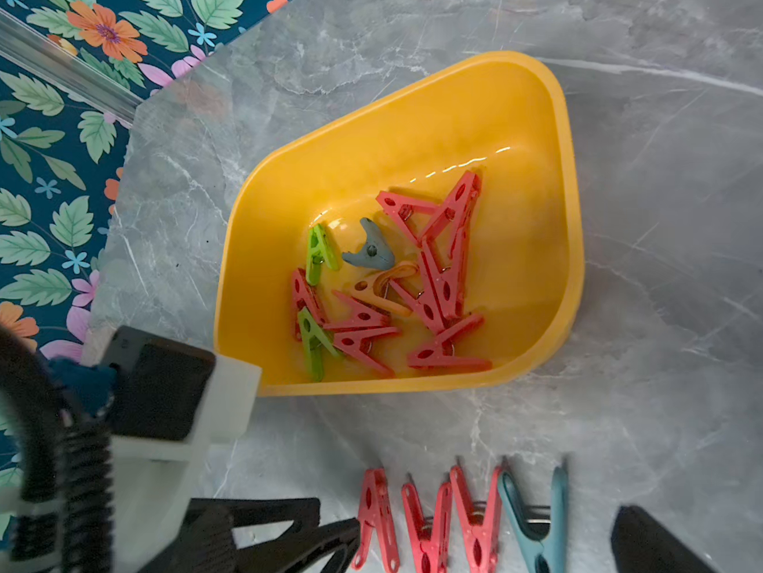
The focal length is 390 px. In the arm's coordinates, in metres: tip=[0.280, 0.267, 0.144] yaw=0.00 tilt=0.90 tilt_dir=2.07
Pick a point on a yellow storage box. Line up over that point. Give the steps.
Yellow storage box: pixel (569, 208)
Where the gripper would land: (548, 477)
Offset right in the picture ≈ 0.034 m
Offset up in the picture ≈ 0.107 m
Picture right, in the arm's axes = (cos(yaw), sin(yaw)) = (cos(0.00), sin(0.00)) = (1.000, 0.000)
Picture up, in the arm's axes = (-sin(yaw), cos(yaw)) = (0.000, 1.000)
Move = offset right × picture right + offset up × picture up = 0.034 × (1.000, 0.000) + 0.107 × (0.000, 1.000) = (0.034, 0.107) m
Target = tip + move = (0.280, 0.267) + (0.034, 0.107) = (0.314, 0.374) m
Length of the move = √(0.034² + 0.107²) = 0.112 m
Lined up before moving (within 0.02 m)? 0.112 ≥ 0.02, so no
